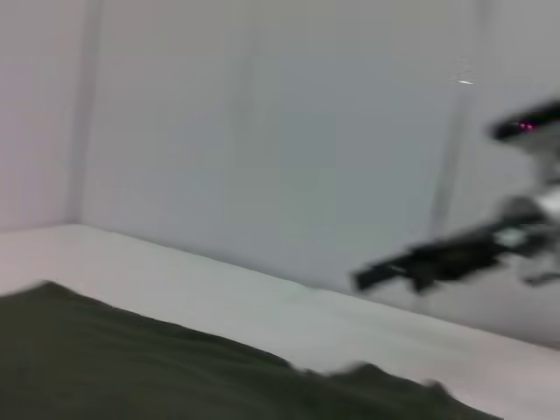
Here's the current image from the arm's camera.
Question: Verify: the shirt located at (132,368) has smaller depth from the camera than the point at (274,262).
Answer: Yes.

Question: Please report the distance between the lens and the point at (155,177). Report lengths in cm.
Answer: 106.8 centimetres.

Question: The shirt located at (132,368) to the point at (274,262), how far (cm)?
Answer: 44.7 centimetres.

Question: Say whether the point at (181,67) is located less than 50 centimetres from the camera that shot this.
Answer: No.

